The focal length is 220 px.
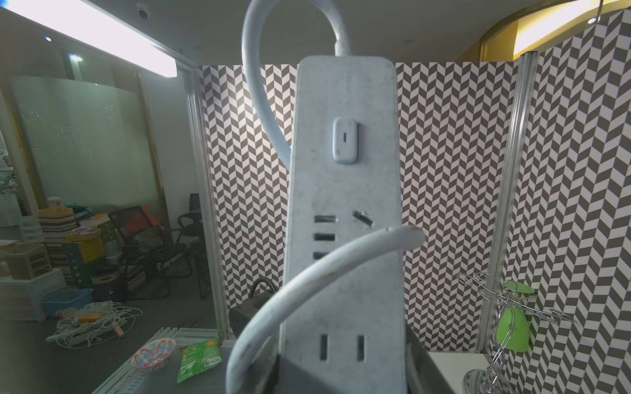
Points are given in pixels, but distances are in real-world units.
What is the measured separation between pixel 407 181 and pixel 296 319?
2.345 ft

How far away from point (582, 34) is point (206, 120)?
38.67 inches

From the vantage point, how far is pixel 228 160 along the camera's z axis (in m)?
0.75

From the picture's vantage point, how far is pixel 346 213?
0.261 feet

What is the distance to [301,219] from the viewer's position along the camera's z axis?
0.08m

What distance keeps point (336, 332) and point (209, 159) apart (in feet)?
2.65

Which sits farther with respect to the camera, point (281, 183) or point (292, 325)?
point (281, 183)

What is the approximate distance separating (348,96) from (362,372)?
0.09 metres

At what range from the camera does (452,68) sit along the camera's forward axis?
64.6cm

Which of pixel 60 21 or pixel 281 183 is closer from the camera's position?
pixel 60 21

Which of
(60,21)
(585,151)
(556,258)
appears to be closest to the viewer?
(60,21)

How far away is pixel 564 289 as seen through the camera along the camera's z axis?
520mm

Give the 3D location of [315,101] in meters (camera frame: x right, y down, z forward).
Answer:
(-0.003, -0.038, 0.087)

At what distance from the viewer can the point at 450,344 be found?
32.74 inches

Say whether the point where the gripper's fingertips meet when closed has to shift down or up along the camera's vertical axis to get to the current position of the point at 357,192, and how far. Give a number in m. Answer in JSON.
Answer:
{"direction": "up", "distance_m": 0.055}

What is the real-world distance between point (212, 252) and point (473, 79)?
3.276 ft

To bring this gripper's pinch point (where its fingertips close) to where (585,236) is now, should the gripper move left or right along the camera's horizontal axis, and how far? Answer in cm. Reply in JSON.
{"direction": "right", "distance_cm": 56.0}

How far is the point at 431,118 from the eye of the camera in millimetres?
677

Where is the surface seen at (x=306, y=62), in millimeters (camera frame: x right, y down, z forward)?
(-7, -54, 91)

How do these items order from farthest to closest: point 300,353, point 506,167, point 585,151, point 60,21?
point 506,167
point 585,151
point 60,21
point 300,353

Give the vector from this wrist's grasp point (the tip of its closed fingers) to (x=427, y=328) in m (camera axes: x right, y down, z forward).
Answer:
(0.381, 0.388, 0.732)

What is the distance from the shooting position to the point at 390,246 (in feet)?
0.23

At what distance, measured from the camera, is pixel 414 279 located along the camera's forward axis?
2.594 ft

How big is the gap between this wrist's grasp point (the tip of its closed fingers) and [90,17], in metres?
0.63

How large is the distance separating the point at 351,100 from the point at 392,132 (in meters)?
0.02

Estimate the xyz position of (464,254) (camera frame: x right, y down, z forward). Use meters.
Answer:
(0.480, 0.165, 0.757)

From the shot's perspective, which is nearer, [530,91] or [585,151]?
[585,151]
